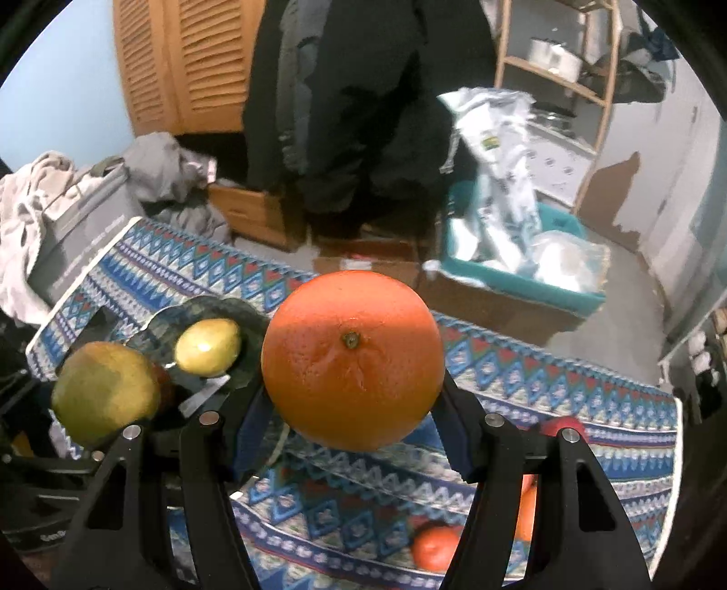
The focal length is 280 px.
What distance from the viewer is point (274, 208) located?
2.554 ft

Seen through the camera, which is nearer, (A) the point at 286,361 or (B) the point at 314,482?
(A) the point at 286,361

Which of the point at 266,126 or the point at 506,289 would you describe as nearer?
the point at 506,289

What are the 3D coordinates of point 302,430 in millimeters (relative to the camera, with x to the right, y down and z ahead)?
(-18, 49, 91)

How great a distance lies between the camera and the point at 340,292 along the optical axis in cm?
9.6

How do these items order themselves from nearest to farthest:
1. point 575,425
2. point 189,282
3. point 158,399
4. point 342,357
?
point 342,357 < point 158,399 < point 575,425 < point 189,282

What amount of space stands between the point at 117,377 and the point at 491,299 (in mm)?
513

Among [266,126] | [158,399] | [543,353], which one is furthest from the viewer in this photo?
[266,126]

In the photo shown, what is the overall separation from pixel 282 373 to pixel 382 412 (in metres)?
0.04

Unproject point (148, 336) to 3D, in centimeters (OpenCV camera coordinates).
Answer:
(-26.1, 5.5, 28.9)

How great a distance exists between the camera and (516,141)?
1.371 feet

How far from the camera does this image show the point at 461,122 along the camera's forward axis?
1.149 ft

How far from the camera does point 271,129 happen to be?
0.50 metres

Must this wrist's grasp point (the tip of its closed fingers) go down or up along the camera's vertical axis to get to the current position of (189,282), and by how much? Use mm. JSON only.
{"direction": "up", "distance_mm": 52}

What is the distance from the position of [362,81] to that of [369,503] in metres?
0.55

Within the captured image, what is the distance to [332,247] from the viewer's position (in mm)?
766

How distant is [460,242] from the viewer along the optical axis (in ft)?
1.63

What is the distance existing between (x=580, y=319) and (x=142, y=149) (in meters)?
1.17

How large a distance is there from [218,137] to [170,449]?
1.05 metres

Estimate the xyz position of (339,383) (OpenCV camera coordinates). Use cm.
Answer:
(-0.4, 2.7, 8.2)

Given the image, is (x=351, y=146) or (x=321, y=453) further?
(x=351, y=146)

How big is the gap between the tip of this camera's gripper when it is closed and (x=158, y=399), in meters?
0.12

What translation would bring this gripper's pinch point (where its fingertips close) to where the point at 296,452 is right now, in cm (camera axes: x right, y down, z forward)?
(-4.9, 10.2, 8.5)

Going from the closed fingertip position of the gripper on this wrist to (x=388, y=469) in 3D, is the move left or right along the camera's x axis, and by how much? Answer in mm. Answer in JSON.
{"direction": "right", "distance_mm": 33}

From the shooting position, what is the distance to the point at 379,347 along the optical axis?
0.279ft

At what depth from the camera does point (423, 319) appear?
0.313ft

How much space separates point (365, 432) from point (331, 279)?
0.182 feet
